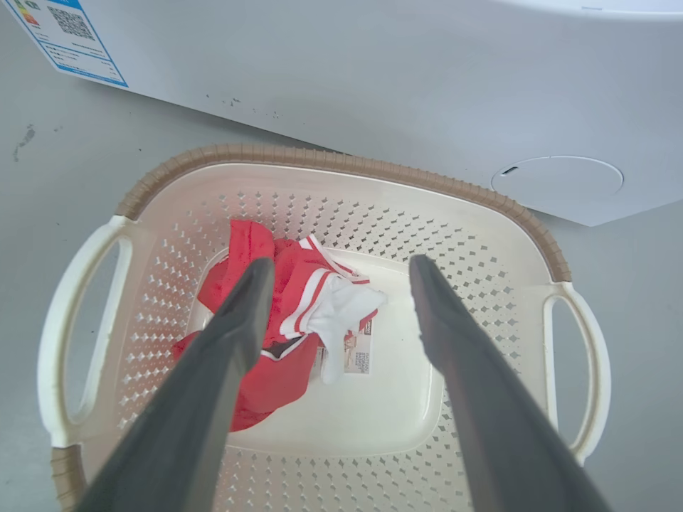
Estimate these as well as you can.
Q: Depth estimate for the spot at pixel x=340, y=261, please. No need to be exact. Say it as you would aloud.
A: thirty-seven centimetres
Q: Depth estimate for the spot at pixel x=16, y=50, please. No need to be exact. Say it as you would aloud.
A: thirty-eight centimetres
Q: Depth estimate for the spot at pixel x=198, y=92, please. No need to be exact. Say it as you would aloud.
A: thirty-three centimetres
